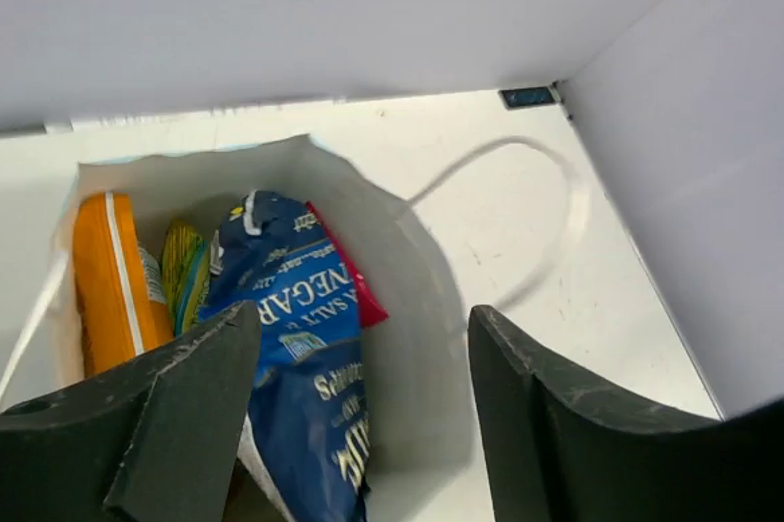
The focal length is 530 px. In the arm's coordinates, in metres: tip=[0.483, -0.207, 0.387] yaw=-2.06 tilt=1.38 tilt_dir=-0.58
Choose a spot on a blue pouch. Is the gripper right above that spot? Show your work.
Blue pouch: at (305, 444)
Going straight down, the gripper lands at: (267, 395)
Error right in the picture ≈ 0.019 m
Error up in the picture ≈ -0.021 m
Picture right, in the arm's axes = (cos(yaw), sin(yaw)) = (cos(-2.06), sin(-2.06)) = (-0.470, -0.883)
Picture up, in the arm's axes = (-sin(yaw), cos(yaw)) = (0.883, -0.470)
Move = error right × picture right + error up × picture up = 0.019 × (-0.470, -0.883) + (-0.021) × (0.883, -0.470) = (-0.027, -0.007) m
Goal = tip + move = (0.483, -0.207) + (-0.027, -0.007) = (0.456, -0.214) m
Length of the move = √((-0.027)² + (-0.007)²) = 0.028 m
Lined up (within 0.02 m)? 0.028 ≥ 0.02, so no
